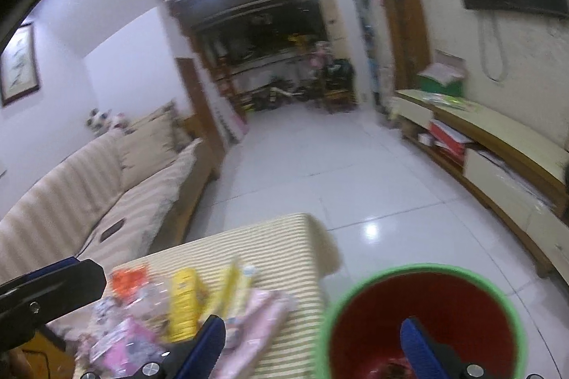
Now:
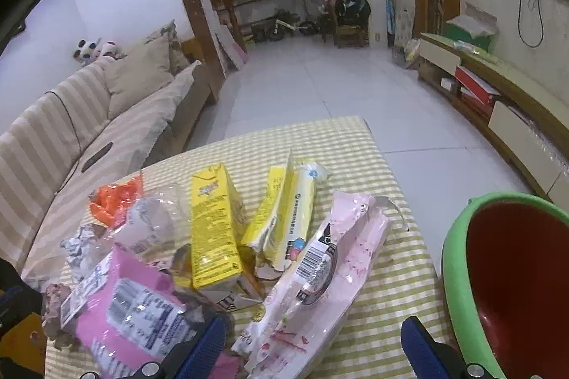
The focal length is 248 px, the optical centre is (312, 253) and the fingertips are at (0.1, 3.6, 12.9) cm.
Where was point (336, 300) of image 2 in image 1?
[241, 354]
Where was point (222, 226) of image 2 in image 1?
[188, 309]
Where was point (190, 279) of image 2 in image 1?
[168, 338]
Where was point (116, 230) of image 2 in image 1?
[129, 305]
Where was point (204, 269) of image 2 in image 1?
[175, 333]
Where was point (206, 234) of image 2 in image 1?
[179, 313]
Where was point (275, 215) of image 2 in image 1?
[219, 303]
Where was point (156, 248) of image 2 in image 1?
[156, 318]
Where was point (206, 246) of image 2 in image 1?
[178, 320]
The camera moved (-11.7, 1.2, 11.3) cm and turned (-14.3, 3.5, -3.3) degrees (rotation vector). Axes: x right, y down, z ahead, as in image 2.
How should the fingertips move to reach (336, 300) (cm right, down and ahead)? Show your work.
In image 1: (241, 354)
Lens distortion: too large to triangulate
Estimated depth ~ 16.6 cm
Right of the camera = (x - centre x) * depth / focal length = (336 - 312) * 16.6 / 248 = 1.6 cm
Down from the camera = (y - centre y) * depth / focal length = (300 - 253) * 16.6 / 248 = 3.1 cm
From the fingertips = (right, down, depth) - fingertips = (1.6, 3.1, 16.6) - (0.1, 3.6, 12.9) = (1.5, -0.5, 3.7) cm
Between the fingers? no
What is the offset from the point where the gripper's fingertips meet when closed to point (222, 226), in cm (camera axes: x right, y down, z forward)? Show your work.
In image 1: (188, 309)
Lens distortion: too large to triangulate
Estimated depth ~ 17.6 cm
Right of the camera ~ -6.7 cm
Down from the camera ~ -2.0 cm
From the fingertips = (right, down, depth) - fingertips = (-6.7, -2.0, 17.6) - (0.1, 3.6, 12.9) = (-6.8, -5.6, 4.7) cm
Between the fingers? no
